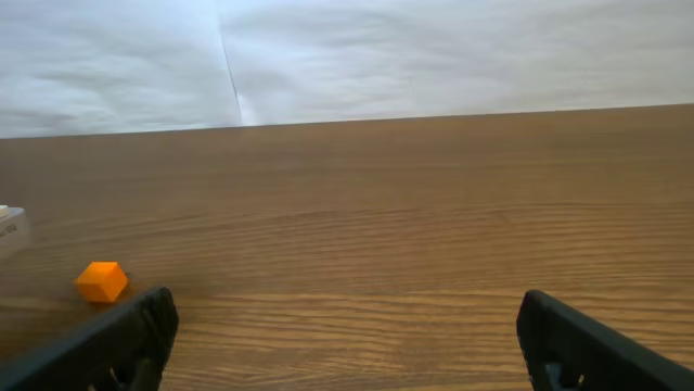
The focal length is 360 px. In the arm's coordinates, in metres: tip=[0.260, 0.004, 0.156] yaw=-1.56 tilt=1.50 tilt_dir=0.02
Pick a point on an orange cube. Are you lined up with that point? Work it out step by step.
Orange cube: at (102, 280)
Spot straight below the gripper: below the image
Gap right in the image ≈ -0.237 m
Gap up in the image ≈ 0.160 m
Image right, in the arm's axes = (cos(yaw), sin(yaw)) = (cos(-1.56), sin(-1.56)) = (0.011, -1.000)
Image up, in the arm's axes = (-sin(yaw), cos(yaw)) = (1.000, 0.011)
Move = gap right × image right + gap up × image up = -0.237 × (0.011, -1.000) + 0.160 × (1.000, 0.011) = (0.157, 0.239) m
Goal = tip + move = (0.260, 0.004) + (0.157, 0.239) = (0.417, 0.243) m
Length of the move = √(0.157² + 0.239²) = 0.286 m
Lined up (within 0.02 m)? 0.286 ≥ 0.02, so no
